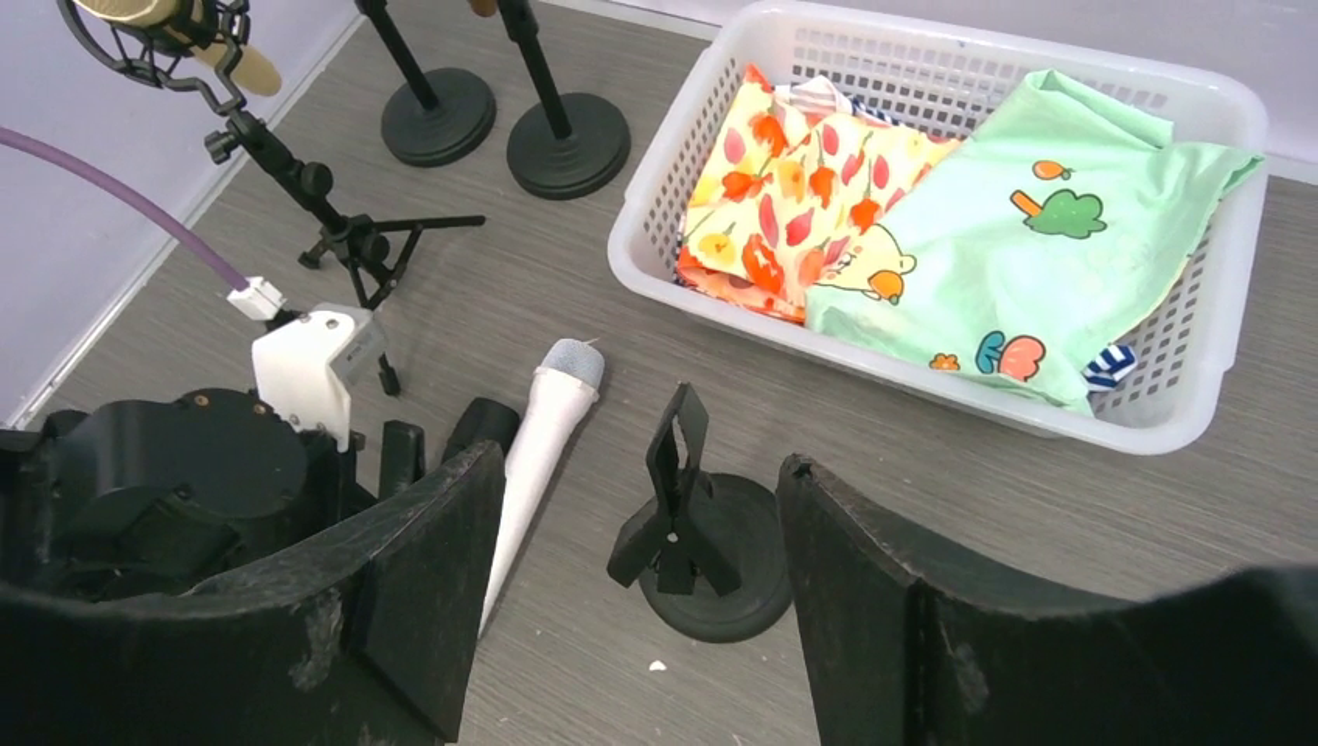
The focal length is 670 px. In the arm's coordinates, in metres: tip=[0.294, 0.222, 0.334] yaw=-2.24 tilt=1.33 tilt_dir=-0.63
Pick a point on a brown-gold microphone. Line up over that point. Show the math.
Brown-gold microphone: at (258, 76)
Spot straight below the gripper: (688, 560)
Offset right in the image ~ -0.267 m
Offset up in the image ~ 0.314 m
Image right, in the arm's axes = (cos(yaw), sin(yaw)) = (cos(-2.24), sin(-2.24)) = (-0.620, -0.784)
Image up, in the arm's axes = (-sin(yaw), cos(yaw)) = (0.784, -0.620)
Move = offset right * image right + offset up * image up = -0.267 * (-0.620, -0.784) + 0.314 * (0.784, -0.620) = (0.412, 0.015) m
Target = tip + move = (0.294, 0.222) + (0.412, 0.015) = (0.706, 0.237) m
Distance to move = sqrt(0.412**2 + 0.015**2) = 0.412 m
Already lined up (within 0.02 m)? 0.412 >= 0.02, so no
